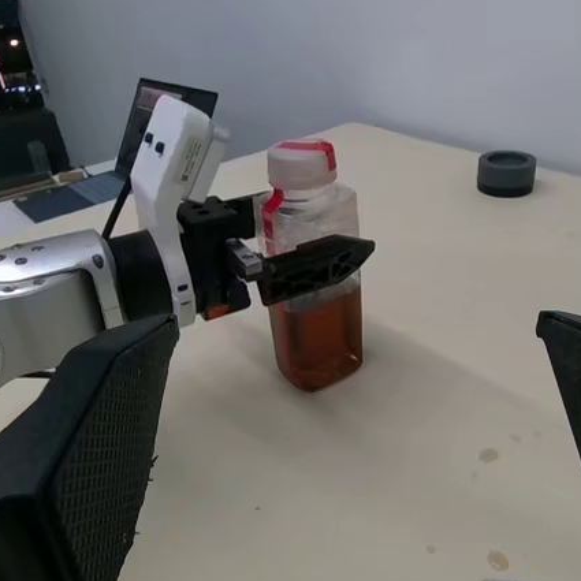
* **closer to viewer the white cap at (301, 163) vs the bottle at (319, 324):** the white cap
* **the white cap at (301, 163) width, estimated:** 0.04m
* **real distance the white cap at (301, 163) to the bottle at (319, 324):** 0.10m
